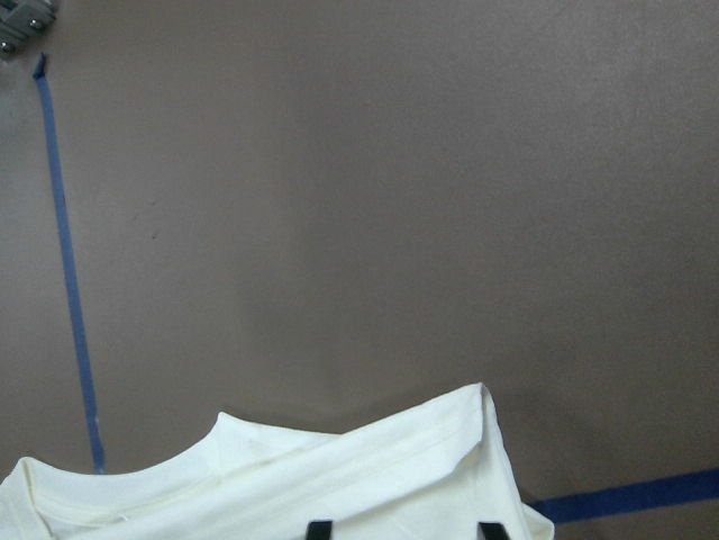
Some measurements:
Measured from the camera, the surface at <440, 438> is 226 millimetres away.
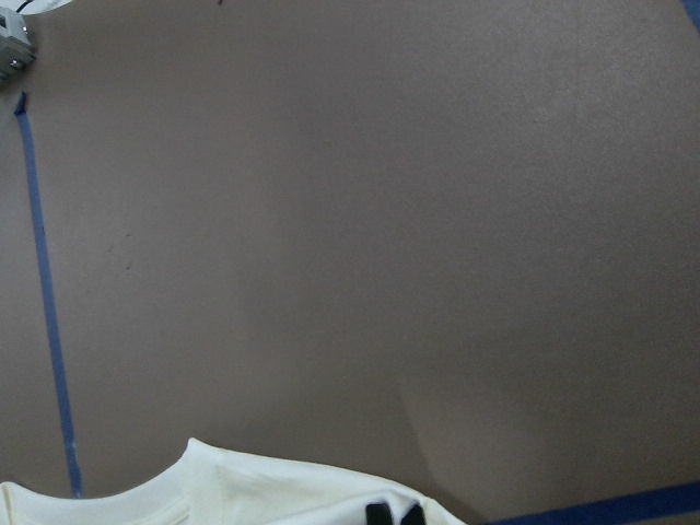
Measured from the camera, the surface at <446, 298> is 236 millimetres away.
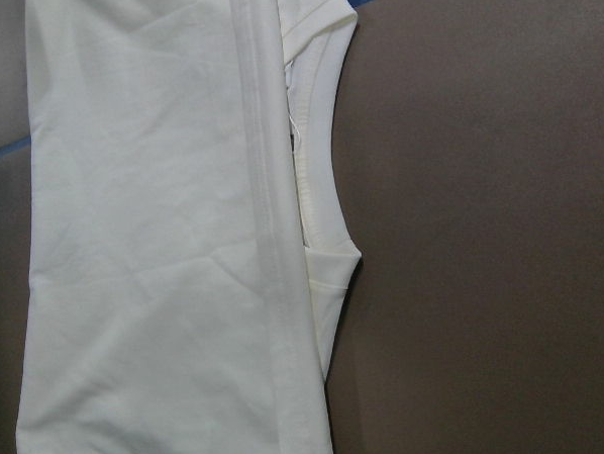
Measured from the camera, the surface at <513, 44> is 265 millimetres away.
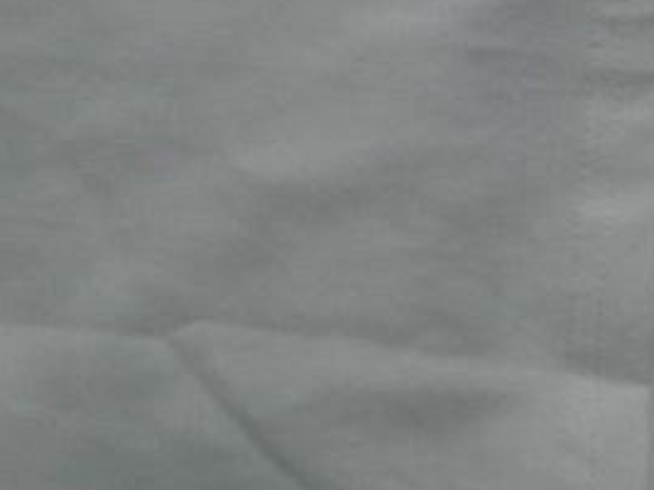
Measured from the camera, the surface at <128, 368> is 273 millimetres away.
